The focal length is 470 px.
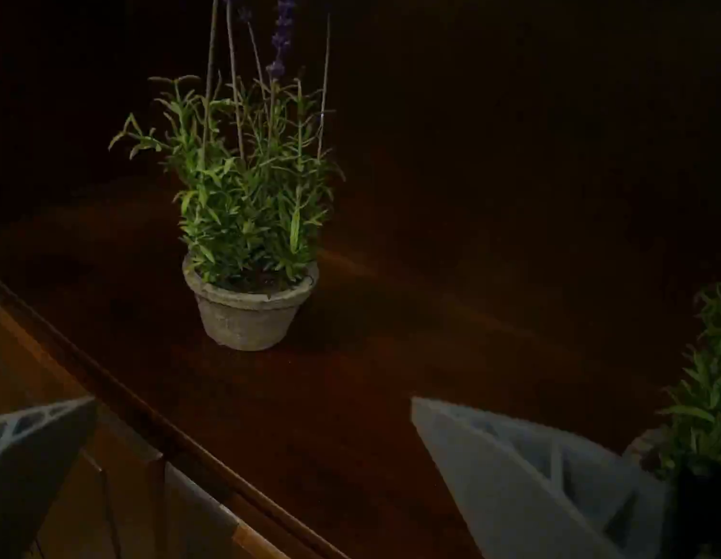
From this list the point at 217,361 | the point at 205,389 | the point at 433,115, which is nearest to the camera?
the point at 205,389

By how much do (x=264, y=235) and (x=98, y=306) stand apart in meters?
0.165

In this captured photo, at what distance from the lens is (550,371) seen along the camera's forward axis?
390 millimetres

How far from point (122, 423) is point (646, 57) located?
0.431 metres

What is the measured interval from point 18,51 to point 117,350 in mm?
399

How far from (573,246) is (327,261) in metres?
0.229

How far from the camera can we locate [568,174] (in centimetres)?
38.1

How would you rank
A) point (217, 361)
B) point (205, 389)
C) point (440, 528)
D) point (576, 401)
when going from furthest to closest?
point (576, 401)
point (217, 361)
point (205, 389)
point (440, 528)

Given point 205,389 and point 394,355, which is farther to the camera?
point 394,355

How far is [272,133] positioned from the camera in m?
0.306

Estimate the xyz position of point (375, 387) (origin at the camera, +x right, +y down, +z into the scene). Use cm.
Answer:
(1.3, 7.6, 33.4)

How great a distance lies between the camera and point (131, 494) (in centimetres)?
28.6

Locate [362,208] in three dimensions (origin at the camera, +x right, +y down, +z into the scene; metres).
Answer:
(0.005, -0.072, 0.479)

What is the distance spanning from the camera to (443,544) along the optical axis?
0.776ft

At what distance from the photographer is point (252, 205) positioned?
0.303 metres

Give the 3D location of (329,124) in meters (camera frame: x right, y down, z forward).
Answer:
(-0.027, -0.155, 0.464)

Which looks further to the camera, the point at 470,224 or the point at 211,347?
the point at 470,224

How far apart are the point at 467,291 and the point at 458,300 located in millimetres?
13

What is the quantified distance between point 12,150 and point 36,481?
1.833ft

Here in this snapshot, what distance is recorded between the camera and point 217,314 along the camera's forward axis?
12.44 inches

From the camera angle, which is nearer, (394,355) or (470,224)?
(394,355)

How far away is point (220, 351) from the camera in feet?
1.095

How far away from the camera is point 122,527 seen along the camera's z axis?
0.321 meters
